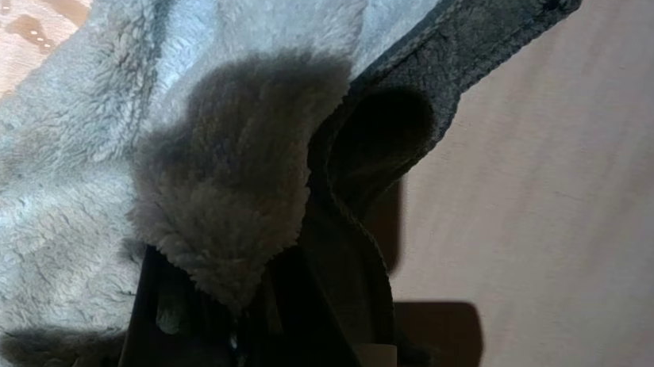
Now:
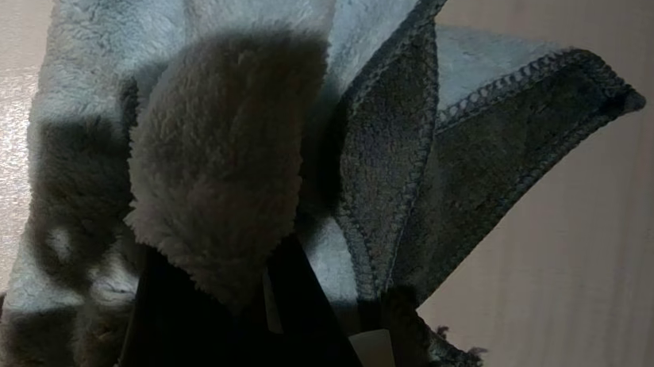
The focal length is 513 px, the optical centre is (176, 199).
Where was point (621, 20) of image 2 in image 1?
out of view
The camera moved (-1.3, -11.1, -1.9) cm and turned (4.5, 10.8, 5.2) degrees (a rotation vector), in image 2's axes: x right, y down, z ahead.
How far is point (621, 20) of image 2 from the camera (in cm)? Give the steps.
Same point in image 1: out of view, so can't triangulate
Depth: about 20.1 cm
